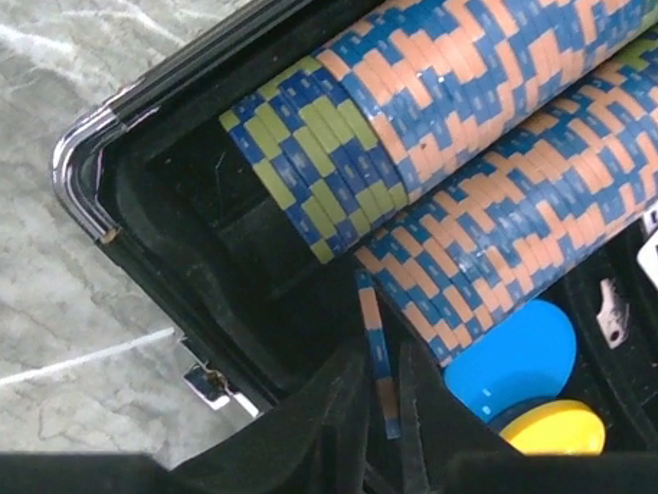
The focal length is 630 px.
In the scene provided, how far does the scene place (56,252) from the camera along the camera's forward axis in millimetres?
164

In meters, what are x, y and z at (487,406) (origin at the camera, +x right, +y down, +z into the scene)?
(0.053, 0.053, 0.202)

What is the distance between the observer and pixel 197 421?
0.190 meters

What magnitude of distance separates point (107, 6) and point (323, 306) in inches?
3.36

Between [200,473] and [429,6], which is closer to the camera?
[200,473]

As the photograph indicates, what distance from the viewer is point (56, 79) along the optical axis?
0.151 meters

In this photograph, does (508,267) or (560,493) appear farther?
(508,267)

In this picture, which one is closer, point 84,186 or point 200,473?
point 200,473

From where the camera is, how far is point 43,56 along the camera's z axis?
14.9cm

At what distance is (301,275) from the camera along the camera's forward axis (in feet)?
0.512

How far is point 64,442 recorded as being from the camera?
18.1cm

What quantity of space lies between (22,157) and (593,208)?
13.5 centimetres

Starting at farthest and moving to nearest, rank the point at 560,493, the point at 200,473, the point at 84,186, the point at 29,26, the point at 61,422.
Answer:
1. the point at 61,422
2. the point at 29,26
3. the point at 84,186
4. the point at 200,473
5. the point at 560,493

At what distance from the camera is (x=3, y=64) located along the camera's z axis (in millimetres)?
148

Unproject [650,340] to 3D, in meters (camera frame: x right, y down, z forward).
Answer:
(0.118, 0.034, 0.215)

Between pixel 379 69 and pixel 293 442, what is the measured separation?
75mm

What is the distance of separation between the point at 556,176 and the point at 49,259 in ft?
0.413

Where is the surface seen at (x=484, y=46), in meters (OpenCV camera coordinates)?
(0.032, -0.040, 0.125)

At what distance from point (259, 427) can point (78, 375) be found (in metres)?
0.101

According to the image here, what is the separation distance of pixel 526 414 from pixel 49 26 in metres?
0.170

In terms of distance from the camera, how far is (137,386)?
18.1 cm

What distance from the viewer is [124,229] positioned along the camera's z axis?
0.128m

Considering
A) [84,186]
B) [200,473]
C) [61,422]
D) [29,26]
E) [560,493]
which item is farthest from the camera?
[61,422]
